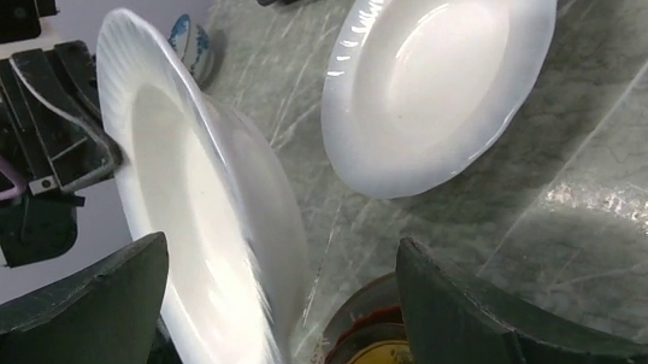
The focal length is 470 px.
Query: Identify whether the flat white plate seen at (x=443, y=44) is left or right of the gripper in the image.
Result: Right
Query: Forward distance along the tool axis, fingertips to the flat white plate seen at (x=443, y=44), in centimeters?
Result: 19.1 centimeters
